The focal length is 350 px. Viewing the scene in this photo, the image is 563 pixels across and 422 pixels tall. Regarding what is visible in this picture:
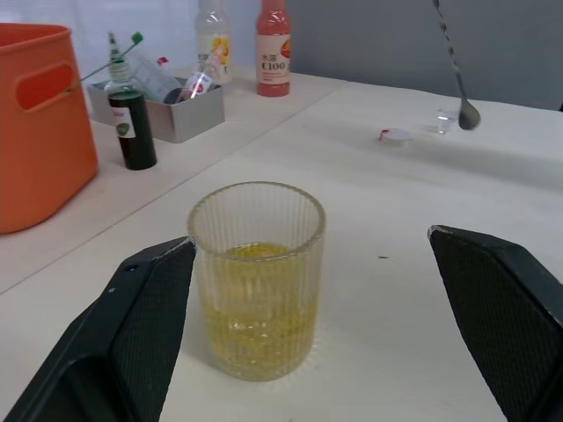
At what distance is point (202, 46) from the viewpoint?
0.59m

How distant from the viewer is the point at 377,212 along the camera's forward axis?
13.12 inches

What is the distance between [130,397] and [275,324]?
11.7 cm

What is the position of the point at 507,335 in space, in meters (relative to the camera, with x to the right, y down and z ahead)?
(0.045, 0.025, 0.068)

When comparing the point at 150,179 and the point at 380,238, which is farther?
the point at 150,179

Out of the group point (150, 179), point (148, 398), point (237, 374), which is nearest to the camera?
point (148, 398)

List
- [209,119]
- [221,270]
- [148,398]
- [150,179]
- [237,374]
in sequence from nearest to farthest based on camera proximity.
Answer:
1. [148,398]
2. [221,270]
3. [237,374]
4. [150,179]
5. [209,119]

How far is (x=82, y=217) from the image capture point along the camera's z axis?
33.0 cm

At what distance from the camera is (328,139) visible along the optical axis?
18.86 inches

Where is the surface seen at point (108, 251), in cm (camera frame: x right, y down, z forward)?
(-14.7, 3.6, 29.1)

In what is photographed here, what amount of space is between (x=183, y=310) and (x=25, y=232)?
0.30 m

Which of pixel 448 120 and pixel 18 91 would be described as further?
pixel 448 120

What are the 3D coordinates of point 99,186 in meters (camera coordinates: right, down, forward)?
(-0.198, -0.025, 0.375)

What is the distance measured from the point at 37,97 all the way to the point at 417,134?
45.4 centimetres

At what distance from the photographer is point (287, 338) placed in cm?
18.5

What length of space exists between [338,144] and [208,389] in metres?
0.35

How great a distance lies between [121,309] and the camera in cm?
6.2

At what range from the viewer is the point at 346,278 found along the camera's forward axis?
26.2 centimetres

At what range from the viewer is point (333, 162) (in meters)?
0.42

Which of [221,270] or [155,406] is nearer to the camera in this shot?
[155,406]

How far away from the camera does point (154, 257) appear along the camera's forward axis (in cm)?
7.9

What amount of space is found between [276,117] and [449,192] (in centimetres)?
29.4

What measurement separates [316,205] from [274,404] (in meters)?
0.11
